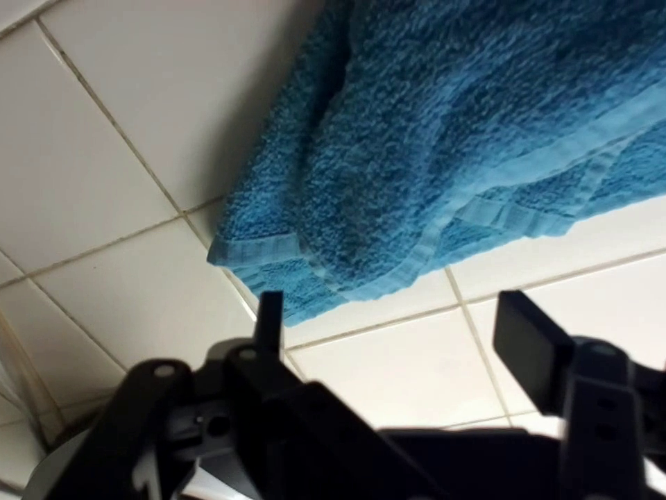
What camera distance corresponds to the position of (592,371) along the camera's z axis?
116 millimetres

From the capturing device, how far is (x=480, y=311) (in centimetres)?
29.0

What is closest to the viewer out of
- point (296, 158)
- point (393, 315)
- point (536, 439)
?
point (536, 439)

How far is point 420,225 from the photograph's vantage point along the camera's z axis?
8.33 inches

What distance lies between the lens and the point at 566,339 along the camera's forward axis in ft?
0.438

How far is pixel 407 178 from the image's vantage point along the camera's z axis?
0.198 m

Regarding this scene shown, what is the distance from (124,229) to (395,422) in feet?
0.738

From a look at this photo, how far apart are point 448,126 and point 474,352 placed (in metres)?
0.165

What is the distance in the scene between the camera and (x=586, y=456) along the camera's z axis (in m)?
0.081

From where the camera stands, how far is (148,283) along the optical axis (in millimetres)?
288

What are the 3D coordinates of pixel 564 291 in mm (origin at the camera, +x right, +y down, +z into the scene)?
(121, 22, 277)

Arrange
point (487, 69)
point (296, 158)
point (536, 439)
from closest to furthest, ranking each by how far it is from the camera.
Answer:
point (536, 439)
point (487, 69)
point (296, 158)

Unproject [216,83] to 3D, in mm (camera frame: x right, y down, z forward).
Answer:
(-49, -70, 213)

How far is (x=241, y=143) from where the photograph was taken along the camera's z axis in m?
0.230

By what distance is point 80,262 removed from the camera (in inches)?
11.06

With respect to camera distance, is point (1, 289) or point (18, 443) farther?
point (18, 443)

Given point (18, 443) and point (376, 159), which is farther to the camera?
point (18, 443)

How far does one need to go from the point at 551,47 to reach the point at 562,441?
0.138m

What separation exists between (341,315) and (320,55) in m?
0.151

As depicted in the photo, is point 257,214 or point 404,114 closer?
point 404,114

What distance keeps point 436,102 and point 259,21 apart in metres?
0.075

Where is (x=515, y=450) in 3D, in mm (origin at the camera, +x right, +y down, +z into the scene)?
(32, 36, 93)

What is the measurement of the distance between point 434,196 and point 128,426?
0.145 metres
